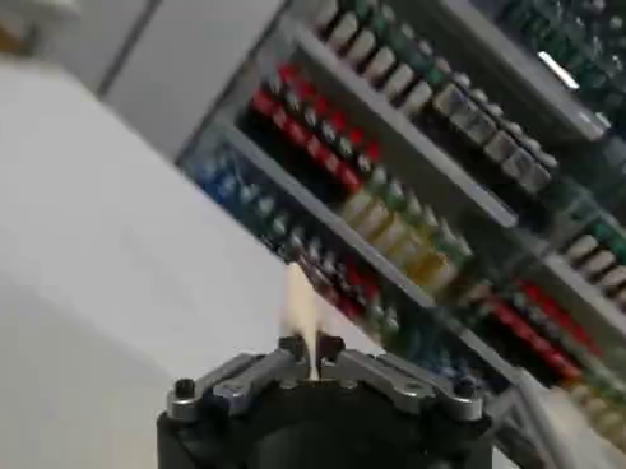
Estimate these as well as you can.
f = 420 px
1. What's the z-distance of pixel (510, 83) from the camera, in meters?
Roughly 1.44 metres from the viewpoint.
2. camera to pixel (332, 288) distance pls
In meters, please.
Maybe 1.41 metres.
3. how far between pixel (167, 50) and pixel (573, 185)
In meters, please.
Estimated: 1.64 metres.
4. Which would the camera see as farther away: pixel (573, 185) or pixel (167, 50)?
Pixel (167, 50) is deeper.
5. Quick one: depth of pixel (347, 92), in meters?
Roughly 1.55 metres.
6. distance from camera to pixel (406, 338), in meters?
I'd estimate 1.41 metres.
